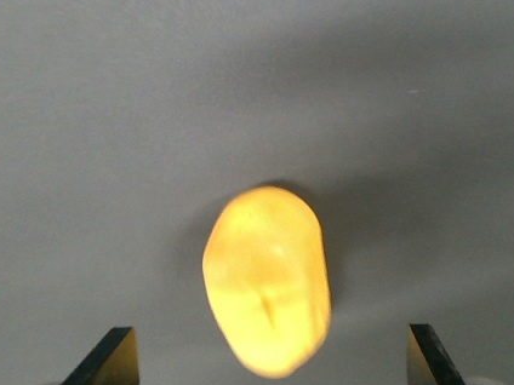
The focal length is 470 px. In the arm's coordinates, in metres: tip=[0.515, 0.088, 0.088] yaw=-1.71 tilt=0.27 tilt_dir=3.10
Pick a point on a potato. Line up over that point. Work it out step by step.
Potato: at (267, 280)
Spot straight below the gripper: (276, 283)
Gap right in the image ≈ -0.004 m
Gap up in the image ≈ 0.001 m
Image right, in the arm's axes = (cos(yaw), sin(yaw)) = (cos(-1.71), sin(-1.71)) = (-0.139, -0.990)
Image up, in the arm's axes = (-sin(yaw), cos(yaw)) = (0.990, -0.139)
Move = gap right × image right + gap up × image up = -0.004 × (-0.139, -0.990) + 0.001 × (0.990, -0.139) = (0.002, 0.004) m
Target = tip + move = (0.515, 0.088) + (0.002, 0.004) = (0.517, 0.092) m
Distance to move = √(0.002² + 0.004²) = 0.004 m
Lined up before the move (within 0.02 m)? 0.004 < 0.02, so yes
